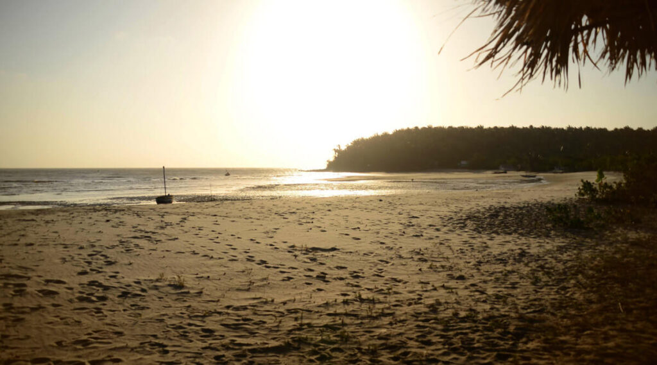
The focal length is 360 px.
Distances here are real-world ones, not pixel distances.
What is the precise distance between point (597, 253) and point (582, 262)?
1048mm

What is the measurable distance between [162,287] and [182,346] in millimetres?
2494

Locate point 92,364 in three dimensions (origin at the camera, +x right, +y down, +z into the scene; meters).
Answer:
(-2.63, 2.03, 4.01)

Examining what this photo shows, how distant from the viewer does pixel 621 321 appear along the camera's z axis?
4570 millimetres

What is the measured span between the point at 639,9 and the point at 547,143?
89.3 metres

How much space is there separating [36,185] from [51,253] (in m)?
52.5

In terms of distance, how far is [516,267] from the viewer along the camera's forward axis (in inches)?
299

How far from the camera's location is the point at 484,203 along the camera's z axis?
18.0 m

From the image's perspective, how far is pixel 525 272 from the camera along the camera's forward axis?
720 centimetres

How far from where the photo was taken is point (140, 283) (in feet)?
22.3

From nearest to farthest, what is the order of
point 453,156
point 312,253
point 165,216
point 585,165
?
point 312,253, point 165,216, point 585,165, point 453,156

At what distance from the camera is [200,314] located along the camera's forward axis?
18.0 ft

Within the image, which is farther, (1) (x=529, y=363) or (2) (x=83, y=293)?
(2) (x=83, y=293)

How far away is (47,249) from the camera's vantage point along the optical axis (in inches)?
358

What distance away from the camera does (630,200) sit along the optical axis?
1512cm

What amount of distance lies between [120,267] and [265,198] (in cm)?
1644

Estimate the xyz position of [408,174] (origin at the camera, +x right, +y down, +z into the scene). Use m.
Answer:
(14.18, -1.48, 64.00)

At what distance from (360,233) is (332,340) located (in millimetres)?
6873

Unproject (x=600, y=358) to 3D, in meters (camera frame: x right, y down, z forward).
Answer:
(2.78, 1.80, 3.68)

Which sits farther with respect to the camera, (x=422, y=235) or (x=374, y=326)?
(x=422, y=235)

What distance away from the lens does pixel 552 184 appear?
28.2 m

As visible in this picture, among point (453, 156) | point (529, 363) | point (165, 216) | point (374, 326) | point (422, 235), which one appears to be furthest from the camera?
point (453, 156)

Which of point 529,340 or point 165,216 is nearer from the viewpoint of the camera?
point 529,340
